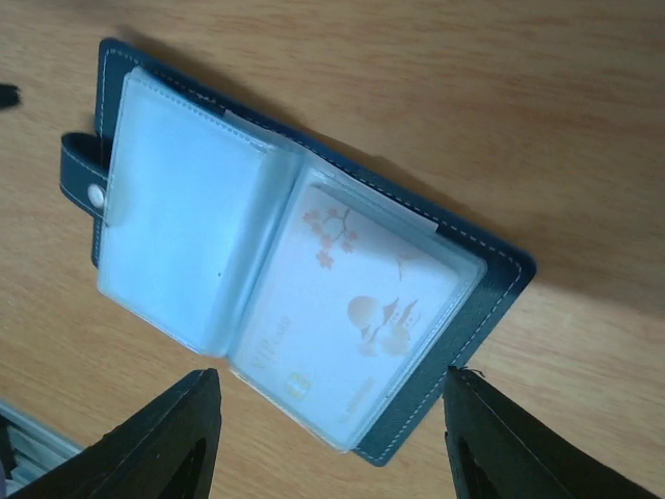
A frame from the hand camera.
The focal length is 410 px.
what depth is the card holder seen at <271, 254> at
Answer: approx. 5.5 inches
If you measured the card holder seen at <271, 254> with a tape, what would you get along its longest side?
Answer: approx. 6.3 inches
the pocketed card seen at <354, 301>, width
Answer: approx. 2.3 inches
